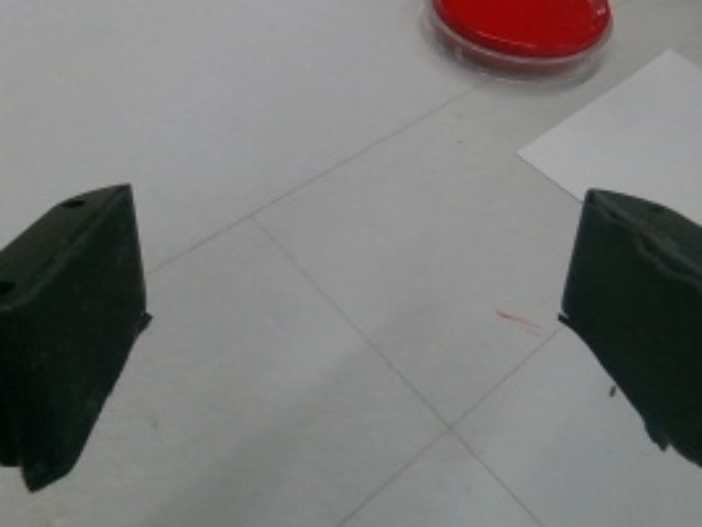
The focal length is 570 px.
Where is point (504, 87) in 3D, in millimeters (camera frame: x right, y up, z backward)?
(63, 72, -238)

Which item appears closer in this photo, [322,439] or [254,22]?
[322,439]

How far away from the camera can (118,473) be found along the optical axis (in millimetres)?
137

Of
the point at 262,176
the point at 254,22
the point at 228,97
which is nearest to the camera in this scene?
the point at 262,176

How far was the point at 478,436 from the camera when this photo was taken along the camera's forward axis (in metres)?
0.15

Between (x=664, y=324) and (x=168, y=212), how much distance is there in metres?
0.15

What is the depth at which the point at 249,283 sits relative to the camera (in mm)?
172

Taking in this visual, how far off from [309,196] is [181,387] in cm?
7.8

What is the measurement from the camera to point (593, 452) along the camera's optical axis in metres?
0.15

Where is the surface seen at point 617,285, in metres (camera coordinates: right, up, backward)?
(0.041, -0.004, -0.091)

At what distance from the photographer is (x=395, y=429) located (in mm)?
150

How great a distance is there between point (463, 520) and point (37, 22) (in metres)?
0.26

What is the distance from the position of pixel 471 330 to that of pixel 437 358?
15 millimetres

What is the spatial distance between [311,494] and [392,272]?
72 millimetres

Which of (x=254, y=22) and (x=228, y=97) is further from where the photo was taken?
(x=254, y=22)

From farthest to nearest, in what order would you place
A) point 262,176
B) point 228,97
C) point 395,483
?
1. point 228,97
2. point 262,176
3. point 395,483

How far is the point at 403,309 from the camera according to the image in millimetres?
172

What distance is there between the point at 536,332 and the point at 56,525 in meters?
0.14

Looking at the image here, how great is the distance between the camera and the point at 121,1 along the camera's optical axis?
0.25m

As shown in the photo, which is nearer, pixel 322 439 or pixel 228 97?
pixel 322 439

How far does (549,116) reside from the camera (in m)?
0.23

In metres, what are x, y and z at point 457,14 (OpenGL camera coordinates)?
(0.045, 0.105, -0.244)

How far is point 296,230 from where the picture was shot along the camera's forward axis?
186 mm
